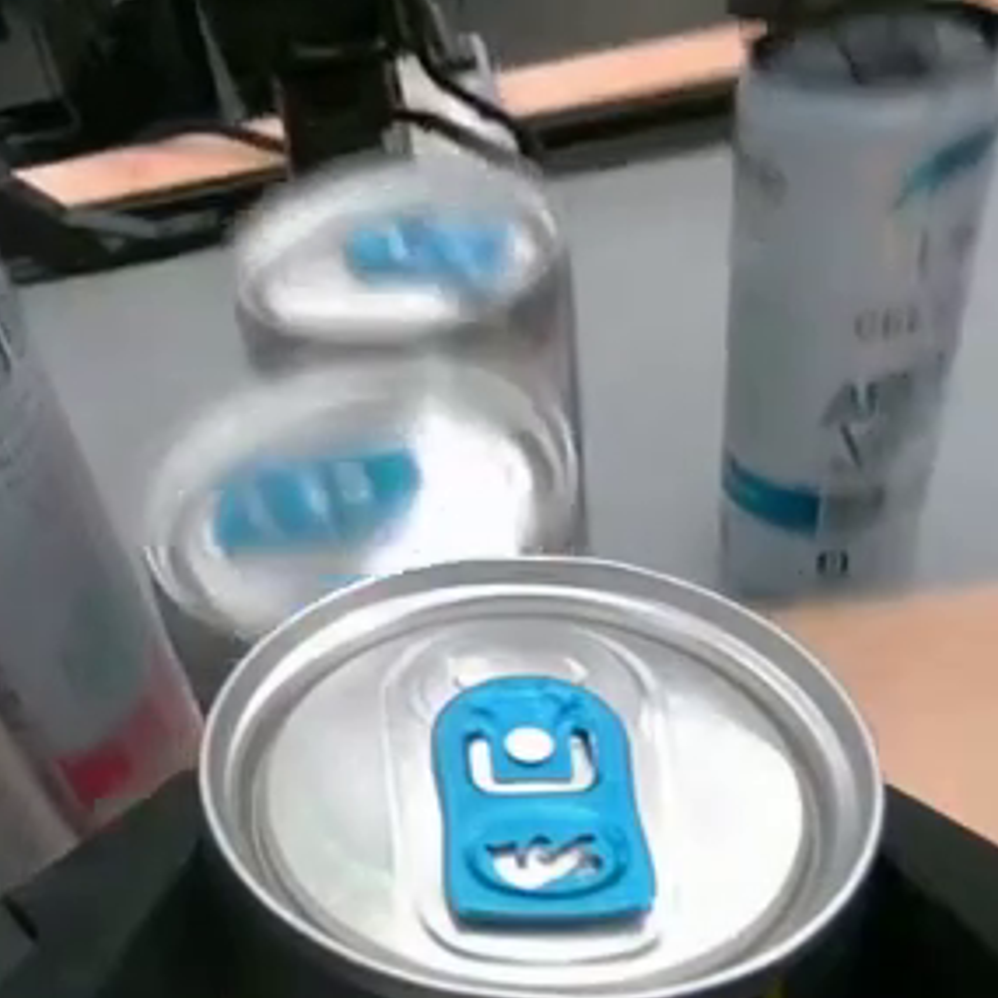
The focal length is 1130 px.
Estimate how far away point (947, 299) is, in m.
0.266
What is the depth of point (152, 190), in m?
0.616
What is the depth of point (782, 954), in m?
0.074
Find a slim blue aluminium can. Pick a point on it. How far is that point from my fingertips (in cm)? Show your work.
Where the fingertips would meet: pixel (458, 816), depth ≈ 10.9 cm
Slim blue aluminium can: pixel (873, 96), depth ≈ 23.5 cm
Forward = object depth − fingertip depth = 23.5 − 10.9 = 12.6 cm
Right of the fingertips ≈ 10.0 cm
Down from the fingertips ≈ -12.9 cm
Distance = √(forward² + right² + down²) = √(12.6² + 10.0² + (-12.9)²) = 20.6 cm
